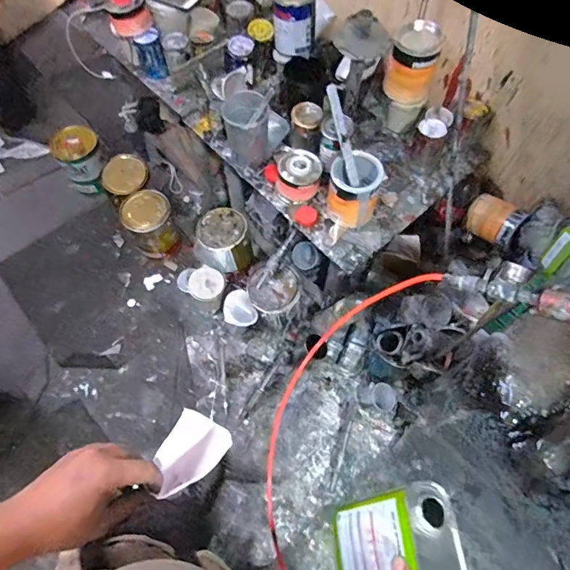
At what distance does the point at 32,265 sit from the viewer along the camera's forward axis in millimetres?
1556

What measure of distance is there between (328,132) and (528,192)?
53.7cm

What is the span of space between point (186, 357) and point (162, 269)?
345mm

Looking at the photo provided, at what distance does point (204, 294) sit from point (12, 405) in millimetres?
629

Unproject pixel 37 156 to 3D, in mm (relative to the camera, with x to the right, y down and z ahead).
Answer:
(-1011, -525, 1765)

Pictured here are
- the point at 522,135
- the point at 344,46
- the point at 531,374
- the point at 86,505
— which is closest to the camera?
the point at 86,505

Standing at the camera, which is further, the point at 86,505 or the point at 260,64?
the point at 260,64

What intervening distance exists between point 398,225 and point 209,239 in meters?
0.649

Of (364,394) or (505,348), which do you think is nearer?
(505,348)

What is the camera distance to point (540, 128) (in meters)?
0.958

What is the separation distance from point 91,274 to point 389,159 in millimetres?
1098

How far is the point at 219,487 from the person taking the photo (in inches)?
48.87

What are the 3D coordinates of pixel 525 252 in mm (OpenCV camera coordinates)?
(588, -81, 1058)

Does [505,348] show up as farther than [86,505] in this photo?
Yes

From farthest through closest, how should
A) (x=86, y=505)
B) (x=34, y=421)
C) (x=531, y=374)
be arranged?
(x=34, y=421)
(x=531, y=374)
(x=86, y=505)

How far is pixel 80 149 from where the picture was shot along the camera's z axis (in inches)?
60.33

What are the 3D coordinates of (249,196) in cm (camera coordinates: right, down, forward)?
(-11.3, -28.4, 139.1)

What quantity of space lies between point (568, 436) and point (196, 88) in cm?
108.2

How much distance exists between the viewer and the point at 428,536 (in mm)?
459

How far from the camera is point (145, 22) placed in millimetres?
1115

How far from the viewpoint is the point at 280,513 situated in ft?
4.039

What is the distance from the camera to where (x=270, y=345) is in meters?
1.441

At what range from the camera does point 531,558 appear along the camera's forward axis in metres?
1.074
